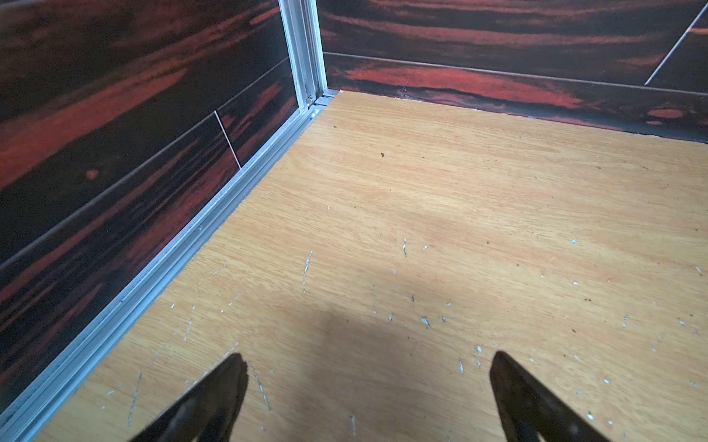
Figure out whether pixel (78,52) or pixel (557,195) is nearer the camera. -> pixel (78,52)
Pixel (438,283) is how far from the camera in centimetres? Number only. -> 19.6
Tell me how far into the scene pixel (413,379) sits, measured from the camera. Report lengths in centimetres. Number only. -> 15.6
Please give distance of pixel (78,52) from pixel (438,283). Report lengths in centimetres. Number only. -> 31.1
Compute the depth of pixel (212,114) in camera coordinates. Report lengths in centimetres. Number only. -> 28.8
